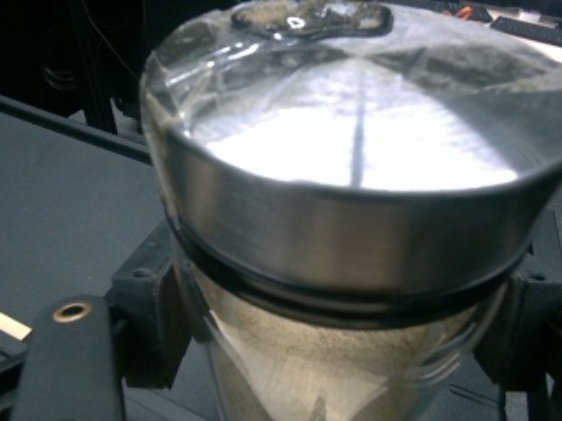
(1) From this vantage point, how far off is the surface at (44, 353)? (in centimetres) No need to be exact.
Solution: 6 centimetres
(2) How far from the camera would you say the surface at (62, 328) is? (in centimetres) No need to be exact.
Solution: 6 centimetres
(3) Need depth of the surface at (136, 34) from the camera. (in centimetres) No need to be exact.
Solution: 149 centimetres
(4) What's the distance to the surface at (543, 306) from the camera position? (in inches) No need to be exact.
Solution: 3 inches
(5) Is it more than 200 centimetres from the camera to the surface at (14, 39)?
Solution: no
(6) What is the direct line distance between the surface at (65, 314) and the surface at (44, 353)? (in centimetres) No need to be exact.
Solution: 1 centimetre
